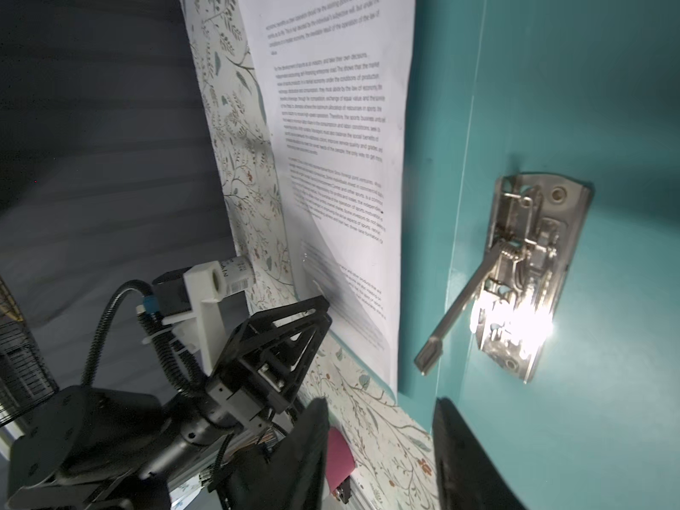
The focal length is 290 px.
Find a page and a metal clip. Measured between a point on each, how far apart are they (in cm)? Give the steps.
Page: pixel (332, 52), depth ~ 19.7 cm
Metal clip: pixel (514, 285), depth ~ 14.4 cm
Offset across the image ~ 17.5 cm
Depth offset = 19.7 - 14.4 = 5.3 cm
Distance = sqrt(offset across the image**2 + depth offset**2) = sqrt(17.5**2 + 5.3**2) = 18.3 cm
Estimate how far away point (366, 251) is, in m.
0.231
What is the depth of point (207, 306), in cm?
25.5
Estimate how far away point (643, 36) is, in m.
0.089
